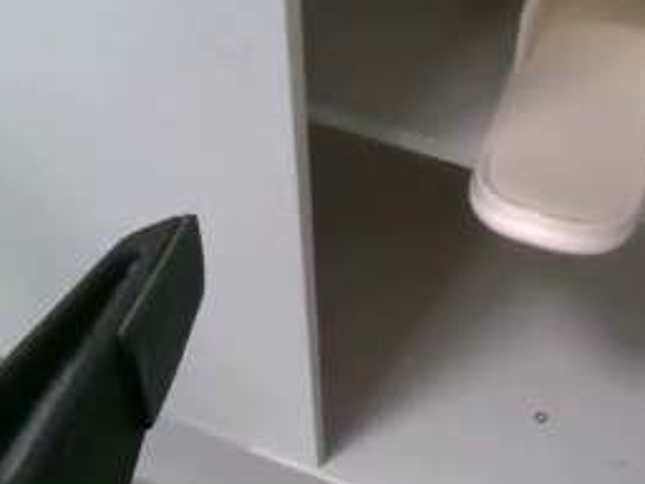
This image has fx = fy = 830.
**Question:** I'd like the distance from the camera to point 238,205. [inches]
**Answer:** About 13.8 inches.

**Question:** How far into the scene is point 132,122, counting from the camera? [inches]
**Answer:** About 13.4 inches.

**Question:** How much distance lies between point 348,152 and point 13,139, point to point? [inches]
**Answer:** About 12.8 inches.

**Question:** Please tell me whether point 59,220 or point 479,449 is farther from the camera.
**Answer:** Point 479,449.

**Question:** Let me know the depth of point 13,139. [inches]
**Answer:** About 15.2 inches.

